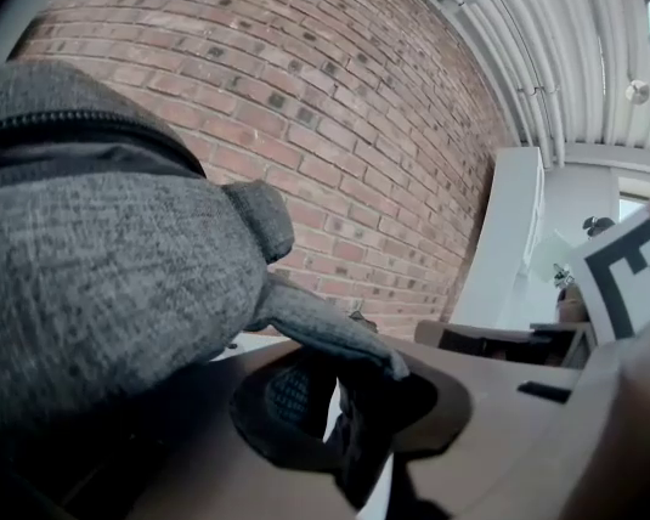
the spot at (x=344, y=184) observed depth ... 47.6 cm
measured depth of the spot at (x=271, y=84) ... 32.2 cm
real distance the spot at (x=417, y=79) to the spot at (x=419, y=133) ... 23.1 cm
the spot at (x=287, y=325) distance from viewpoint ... 6.9 cm
